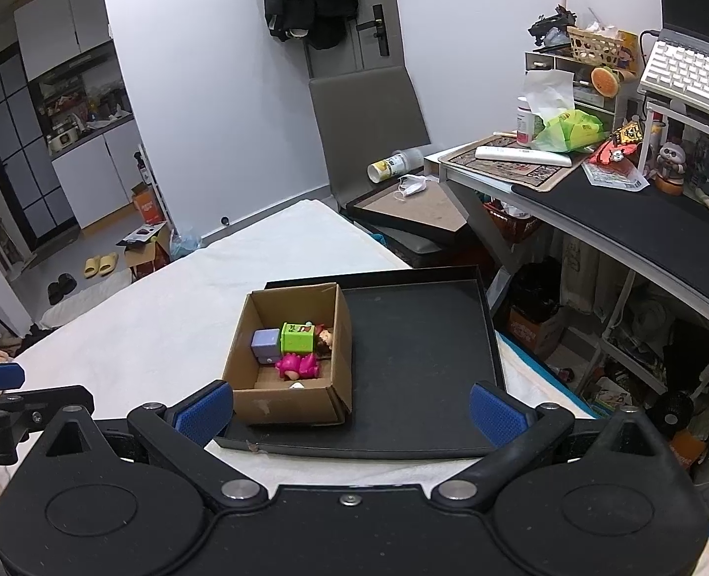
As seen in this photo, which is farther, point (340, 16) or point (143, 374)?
point (340, 16)

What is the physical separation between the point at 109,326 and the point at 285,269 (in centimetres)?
44.7

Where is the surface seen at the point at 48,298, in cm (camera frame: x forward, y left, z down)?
(173.3, 193.3, 5.7)

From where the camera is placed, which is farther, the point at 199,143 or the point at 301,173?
the point at 301,173

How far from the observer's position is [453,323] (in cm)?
57.9

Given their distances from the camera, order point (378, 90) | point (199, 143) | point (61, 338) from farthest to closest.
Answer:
1. point (199, 143)
2. point (378, 90)
3. point (61, 338)

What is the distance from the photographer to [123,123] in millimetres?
2142

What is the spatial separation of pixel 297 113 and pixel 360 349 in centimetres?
156.6

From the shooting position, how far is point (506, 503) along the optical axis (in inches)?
1.96

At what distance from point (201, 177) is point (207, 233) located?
30.2cm

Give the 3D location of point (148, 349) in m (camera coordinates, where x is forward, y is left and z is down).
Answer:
(0.646, 0.411, 0.121)

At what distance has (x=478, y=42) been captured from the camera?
0.816 m

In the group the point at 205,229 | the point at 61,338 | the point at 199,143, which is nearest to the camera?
the point at 61,338

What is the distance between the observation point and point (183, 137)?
150.0cm

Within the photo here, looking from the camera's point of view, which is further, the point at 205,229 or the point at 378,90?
the point at 205,229

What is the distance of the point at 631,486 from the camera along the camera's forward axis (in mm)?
46

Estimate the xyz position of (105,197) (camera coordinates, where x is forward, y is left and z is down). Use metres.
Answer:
(2.321, 1.922, -0.709)

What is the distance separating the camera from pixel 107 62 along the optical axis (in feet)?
6.891

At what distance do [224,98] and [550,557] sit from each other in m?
1.862

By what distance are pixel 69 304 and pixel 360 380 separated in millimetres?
1918

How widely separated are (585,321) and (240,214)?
1.655 m

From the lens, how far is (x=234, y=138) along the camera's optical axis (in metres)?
1.639

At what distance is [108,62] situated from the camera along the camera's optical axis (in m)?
2.106
